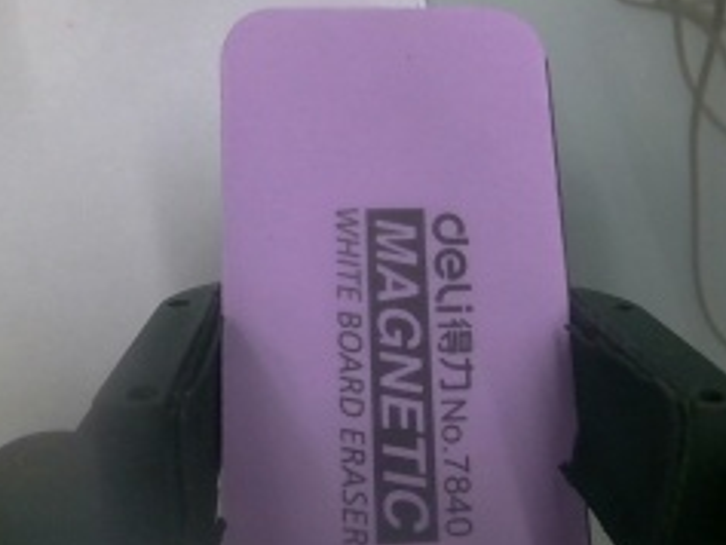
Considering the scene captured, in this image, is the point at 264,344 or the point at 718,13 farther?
the point at 718,13

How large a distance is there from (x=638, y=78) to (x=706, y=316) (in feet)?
0.154

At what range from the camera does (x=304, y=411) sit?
7.7 centimetres

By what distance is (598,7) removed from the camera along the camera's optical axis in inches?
5.44

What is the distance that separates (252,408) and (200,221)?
87 mm

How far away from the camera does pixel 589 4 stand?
0.140 metres

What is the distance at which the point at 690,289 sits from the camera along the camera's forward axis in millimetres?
123

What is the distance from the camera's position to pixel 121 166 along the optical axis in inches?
6.19

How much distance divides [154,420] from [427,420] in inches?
1.24

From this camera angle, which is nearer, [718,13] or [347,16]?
[347,16]

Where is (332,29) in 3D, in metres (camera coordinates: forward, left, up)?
(0.088, 0.004, 0.032)

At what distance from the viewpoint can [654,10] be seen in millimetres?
128

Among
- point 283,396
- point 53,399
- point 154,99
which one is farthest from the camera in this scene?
point 154,99

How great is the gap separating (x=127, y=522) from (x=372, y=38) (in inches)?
2.58

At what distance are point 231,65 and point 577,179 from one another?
85 millimetres

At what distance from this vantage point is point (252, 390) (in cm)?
7.8

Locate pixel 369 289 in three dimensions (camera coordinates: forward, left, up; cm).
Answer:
(8.1, -0.1, -0.2)

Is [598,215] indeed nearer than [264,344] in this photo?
No

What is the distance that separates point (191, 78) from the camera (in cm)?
16.8

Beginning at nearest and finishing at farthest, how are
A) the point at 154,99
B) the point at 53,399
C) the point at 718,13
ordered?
the point at 718,13 → the point at 53,399 → the point at 154,99

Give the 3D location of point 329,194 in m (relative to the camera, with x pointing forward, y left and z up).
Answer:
(0.083, 0.004, 0.010)

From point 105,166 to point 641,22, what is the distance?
0.120 metres

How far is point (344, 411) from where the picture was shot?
78mm
